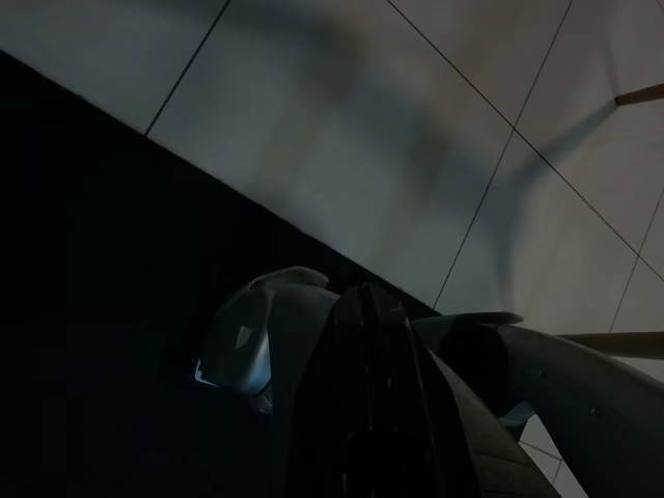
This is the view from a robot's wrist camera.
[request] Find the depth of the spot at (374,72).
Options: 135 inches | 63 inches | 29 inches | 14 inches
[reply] 29 inches
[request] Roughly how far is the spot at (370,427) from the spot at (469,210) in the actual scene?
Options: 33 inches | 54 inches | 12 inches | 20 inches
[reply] 33 inches
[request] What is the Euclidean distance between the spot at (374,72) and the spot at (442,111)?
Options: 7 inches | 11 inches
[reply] 7 inches
